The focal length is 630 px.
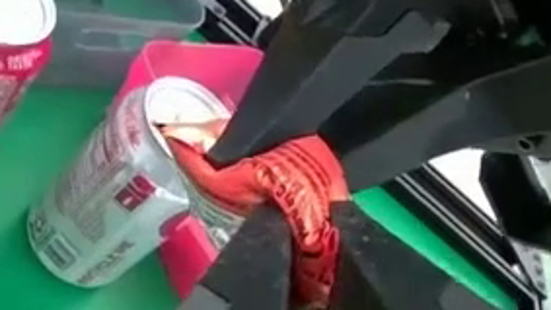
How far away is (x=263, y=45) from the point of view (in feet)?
1.993

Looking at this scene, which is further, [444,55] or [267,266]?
[444,55]

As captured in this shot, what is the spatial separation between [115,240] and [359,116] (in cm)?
19.6

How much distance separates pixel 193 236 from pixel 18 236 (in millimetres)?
97

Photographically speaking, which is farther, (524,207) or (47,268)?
(47,268)

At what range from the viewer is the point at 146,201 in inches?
11.36

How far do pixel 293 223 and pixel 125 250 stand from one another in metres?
0.236

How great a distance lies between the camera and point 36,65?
0.268 meters

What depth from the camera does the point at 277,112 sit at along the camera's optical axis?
130mm

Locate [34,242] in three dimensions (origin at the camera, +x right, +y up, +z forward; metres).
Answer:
(-0.132, -0.048, 0.338)

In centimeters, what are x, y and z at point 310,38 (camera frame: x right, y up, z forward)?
(0.7, 2.5, 13.8)

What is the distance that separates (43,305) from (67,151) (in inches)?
4.15

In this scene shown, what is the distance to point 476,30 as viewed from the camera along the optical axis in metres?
0.159

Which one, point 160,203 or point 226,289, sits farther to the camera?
point 160,203

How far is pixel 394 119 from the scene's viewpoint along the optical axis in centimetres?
14.4

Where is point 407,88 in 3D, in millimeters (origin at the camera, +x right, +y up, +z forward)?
(31, 16, 151)

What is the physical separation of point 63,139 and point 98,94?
5.6cm

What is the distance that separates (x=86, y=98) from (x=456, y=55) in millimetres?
328

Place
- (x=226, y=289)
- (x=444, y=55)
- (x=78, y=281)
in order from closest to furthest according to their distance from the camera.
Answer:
1. (x=226, y=289)
2. (x=444, y=55)
3. (x=78, y=281)

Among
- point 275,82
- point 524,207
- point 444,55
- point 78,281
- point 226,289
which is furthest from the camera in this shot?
point 78,281

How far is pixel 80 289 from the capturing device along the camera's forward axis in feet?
1.154

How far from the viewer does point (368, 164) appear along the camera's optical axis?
143 millimetres

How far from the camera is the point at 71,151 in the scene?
0.399 m
